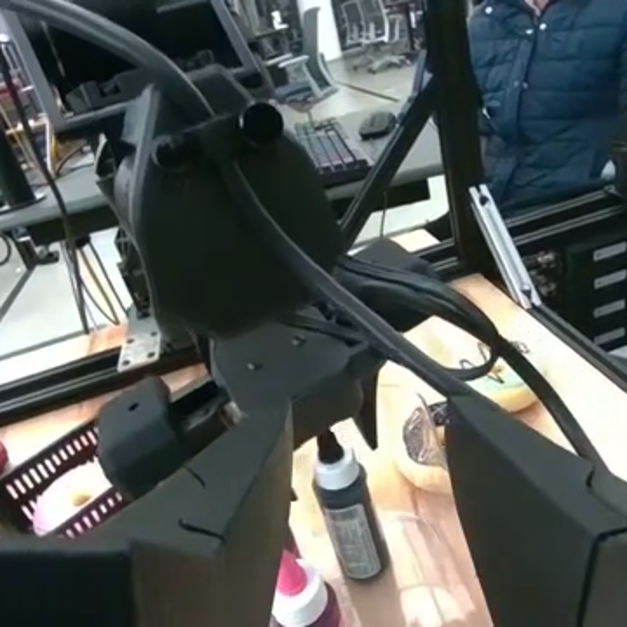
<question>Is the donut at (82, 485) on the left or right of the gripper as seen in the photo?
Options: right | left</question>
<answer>left</answer>
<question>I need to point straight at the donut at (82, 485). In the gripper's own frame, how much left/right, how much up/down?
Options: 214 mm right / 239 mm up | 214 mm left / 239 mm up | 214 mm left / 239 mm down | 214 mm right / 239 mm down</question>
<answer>214 mm left / 239 mm down</answer>
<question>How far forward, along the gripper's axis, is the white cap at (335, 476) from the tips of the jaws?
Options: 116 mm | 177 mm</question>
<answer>177 mm</answer>
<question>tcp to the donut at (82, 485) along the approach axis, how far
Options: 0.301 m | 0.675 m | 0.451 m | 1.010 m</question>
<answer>0.301 m</answer>
